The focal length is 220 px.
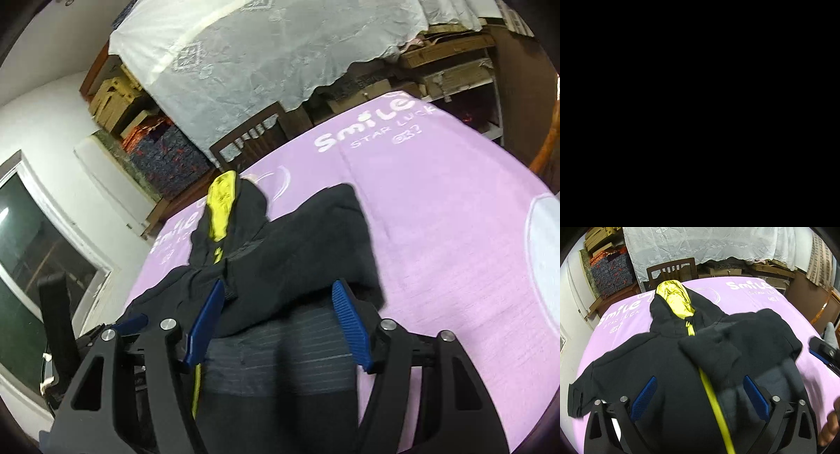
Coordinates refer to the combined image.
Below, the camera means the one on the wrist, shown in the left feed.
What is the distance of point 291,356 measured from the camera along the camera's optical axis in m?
0.15

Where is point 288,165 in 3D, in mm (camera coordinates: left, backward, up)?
(-17, -449, 133)

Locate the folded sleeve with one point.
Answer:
(308,245)

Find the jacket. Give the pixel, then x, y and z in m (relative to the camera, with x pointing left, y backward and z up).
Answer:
(273, 353), at (0.005, -0.155, -0.104)

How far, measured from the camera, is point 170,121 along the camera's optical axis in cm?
123.2

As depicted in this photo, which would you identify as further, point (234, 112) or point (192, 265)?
point (234, 112)

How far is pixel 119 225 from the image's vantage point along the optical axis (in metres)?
1.16

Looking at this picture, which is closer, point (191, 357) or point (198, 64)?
point (191, 357)

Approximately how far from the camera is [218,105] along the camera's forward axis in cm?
89.6

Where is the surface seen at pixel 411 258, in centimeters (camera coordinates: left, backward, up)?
(-11.6, -16.3, -2.8)

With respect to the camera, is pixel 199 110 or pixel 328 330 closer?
pixel 328 330

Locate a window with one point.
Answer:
[31, 258]

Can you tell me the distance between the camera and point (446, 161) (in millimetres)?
203

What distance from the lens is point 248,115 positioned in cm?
93.3

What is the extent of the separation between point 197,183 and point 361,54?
48.20 inches

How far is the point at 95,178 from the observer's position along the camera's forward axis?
3.306 ft

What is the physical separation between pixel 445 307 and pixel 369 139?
0.31 meters

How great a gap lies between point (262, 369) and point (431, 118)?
16.97 inches

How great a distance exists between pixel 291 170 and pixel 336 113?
75.6cm

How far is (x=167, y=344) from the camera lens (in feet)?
0.20
